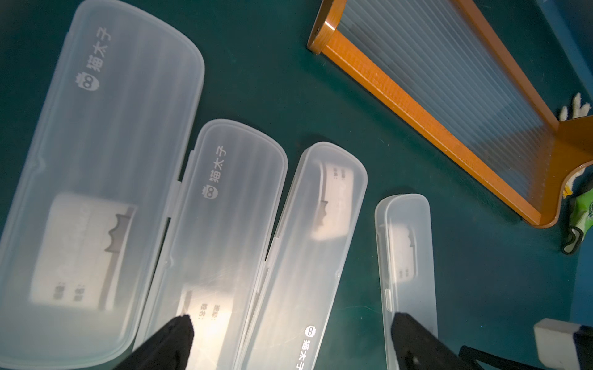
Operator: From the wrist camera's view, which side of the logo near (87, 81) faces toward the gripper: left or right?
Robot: right
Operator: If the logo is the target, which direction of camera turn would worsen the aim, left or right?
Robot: right
